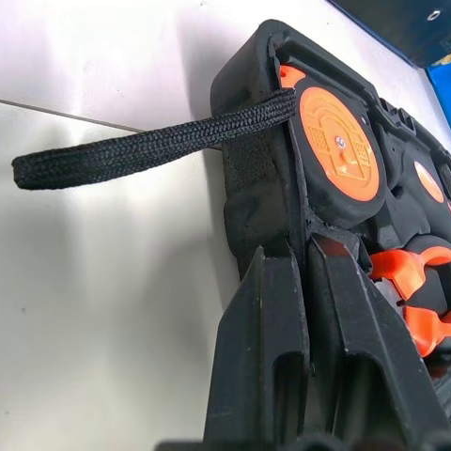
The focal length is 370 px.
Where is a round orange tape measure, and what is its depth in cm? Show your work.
Position in the image: (340, 146)
Opposite edges: (308, 87), (370, 199)
Apparent size = √((370 − 308)² + (199 − 87)²) = 128 px
Real size ≈ 4.6 cm
Distance from the camera = focal length × real size / apparent size = 370 × 4.6 / 128 = 13.3 cm
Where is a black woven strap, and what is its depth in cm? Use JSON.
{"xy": [117, 157], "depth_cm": 7.2}
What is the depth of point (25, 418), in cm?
7.0
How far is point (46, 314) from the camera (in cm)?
7.8
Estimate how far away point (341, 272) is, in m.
0.076
